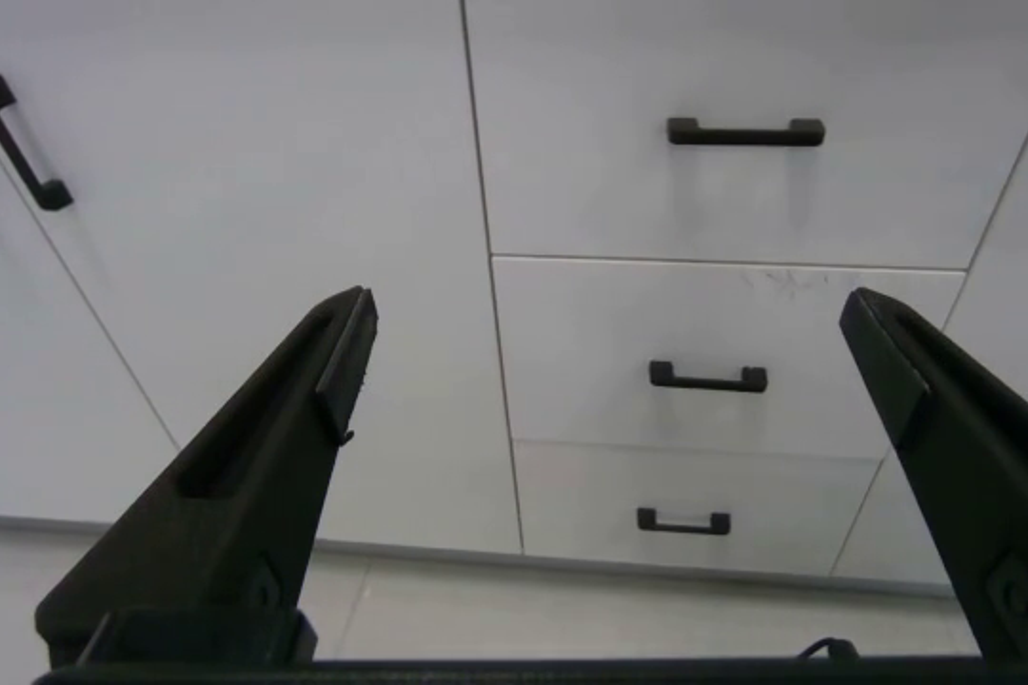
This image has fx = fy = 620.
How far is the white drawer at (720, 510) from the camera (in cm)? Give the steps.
Actual size ≈ 36.2 cm
Edges: (521, 500), (854, 518)
Size in pixels = √((854 - 521)² + (518 - 500)²) = 333 px
Depth = focal length × actual size / size in pixels = 620 × 36.2 / 333 = 67.4 cm
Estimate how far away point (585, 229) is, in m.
0.478
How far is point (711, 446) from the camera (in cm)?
61.5
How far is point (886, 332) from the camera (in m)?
0.114
